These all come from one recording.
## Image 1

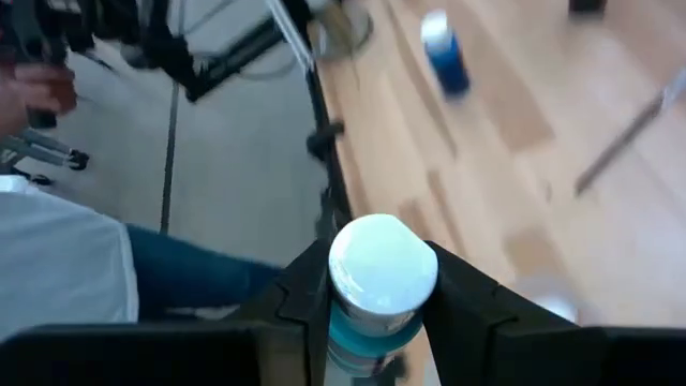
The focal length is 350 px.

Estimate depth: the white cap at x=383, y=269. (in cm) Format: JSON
{"result_cm": 8}

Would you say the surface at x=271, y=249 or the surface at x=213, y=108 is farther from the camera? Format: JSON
{"result": "surface at x=213, y=108"}

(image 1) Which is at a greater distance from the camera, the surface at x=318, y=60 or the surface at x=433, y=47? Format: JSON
{"result": "surface at x=318, y=60"}

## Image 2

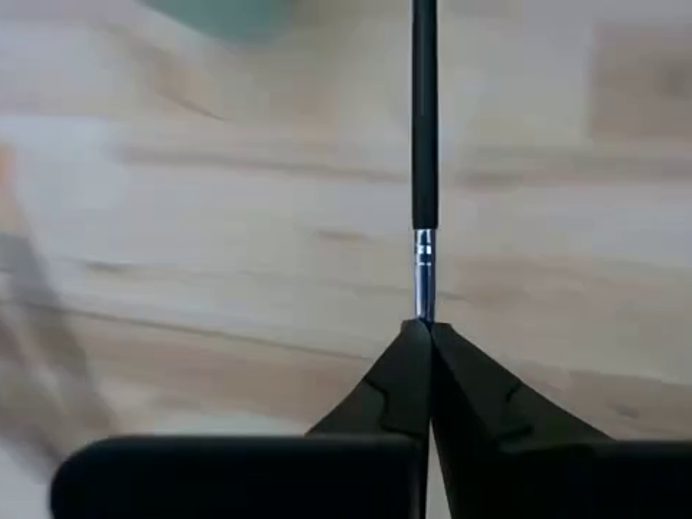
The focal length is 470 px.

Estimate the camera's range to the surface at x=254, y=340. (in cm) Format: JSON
{"result_cm": 22}

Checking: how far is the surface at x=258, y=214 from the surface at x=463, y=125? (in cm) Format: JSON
{"result_cm": 10}

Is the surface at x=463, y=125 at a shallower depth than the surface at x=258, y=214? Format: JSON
{"result": true}

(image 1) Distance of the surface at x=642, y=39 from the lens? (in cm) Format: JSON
{"result_cm": 34}

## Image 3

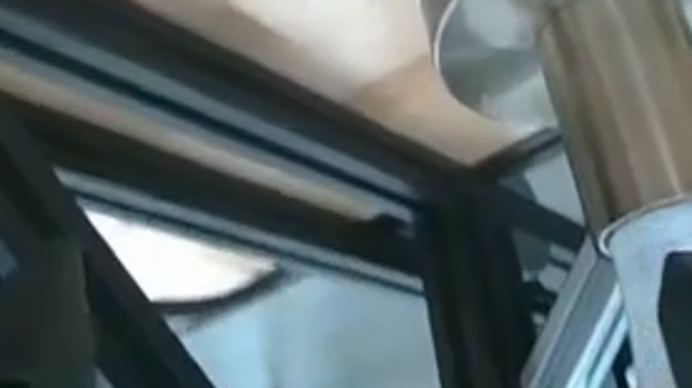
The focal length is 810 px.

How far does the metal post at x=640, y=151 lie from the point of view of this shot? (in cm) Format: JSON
{"result_cm": 19}

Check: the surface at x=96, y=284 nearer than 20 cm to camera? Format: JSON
{"result": true}

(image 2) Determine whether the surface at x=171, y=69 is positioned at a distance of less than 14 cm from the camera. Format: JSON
{"result": false}

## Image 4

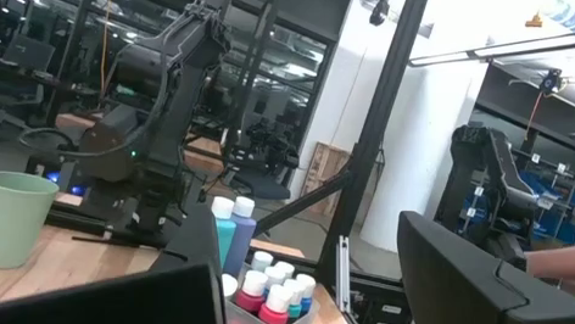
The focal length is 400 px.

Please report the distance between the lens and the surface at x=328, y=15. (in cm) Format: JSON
{"result_cm": 392}

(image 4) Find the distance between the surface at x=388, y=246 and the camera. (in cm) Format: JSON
{"result_cm": 392}

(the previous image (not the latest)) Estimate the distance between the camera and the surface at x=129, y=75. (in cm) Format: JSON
{"result_cm": 21}

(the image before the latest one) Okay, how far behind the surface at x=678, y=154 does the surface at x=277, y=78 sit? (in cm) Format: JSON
{"result_cm": 6}

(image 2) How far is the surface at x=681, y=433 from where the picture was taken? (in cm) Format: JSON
{"result_cm": 16}

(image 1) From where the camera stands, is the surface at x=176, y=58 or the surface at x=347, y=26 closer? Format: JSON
{"result": "surface at x=347, y=26"}

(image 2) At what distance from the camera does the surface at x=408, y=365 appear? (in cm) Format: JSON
{"result_cm": 8}

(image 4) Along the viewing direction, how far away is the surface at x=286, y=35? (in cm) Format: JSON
{"result_cm": 394}

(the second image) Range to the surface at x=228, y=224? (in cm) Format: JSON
{"result_cm": 22}

